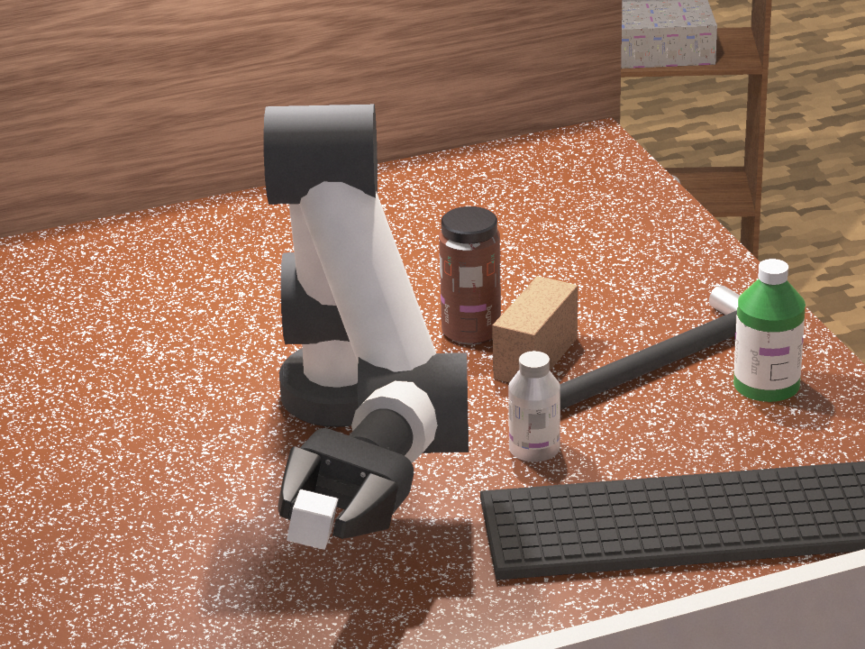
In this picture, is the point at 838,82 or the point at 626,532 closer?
the point at 626,532

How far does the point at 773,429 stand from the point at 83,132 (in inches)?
35.80

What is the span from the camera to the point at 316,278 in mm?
2332

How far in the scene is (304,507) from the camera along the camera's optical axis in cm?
199.3

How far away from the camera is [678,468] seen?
234.2 centimetres

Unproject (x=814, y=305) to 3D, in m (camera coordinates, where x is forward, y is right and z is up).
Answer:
(4.436, 0.728, 0.037)

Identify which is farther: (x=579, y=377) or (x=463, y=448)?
(x=579, y=377)

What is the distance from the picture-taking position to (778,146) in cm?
500.2

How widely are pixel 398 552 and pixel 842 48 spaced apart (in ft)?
11.288

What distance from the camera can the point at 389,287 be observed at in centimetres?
220.7

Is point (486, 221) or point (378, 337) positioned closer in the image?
point (378, 337)

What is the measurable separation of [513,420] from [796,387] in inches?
12.63

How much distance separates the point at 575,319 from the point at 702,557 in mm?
418

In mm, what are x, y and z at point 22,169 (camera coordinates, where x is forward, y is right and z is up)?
(2754, -484, 183)

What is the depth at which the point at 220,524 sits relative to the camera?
2281mm

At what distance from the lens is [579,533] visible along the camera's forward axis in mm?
2225

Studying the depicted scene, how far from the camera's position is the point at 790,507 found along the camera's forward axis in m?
2.256

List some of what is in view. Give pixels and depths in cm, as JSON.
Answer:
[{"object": "box", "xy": [535, 325], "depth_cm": 245.2}, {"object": "hammer", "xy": [657, 352], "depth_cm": 248.5}]
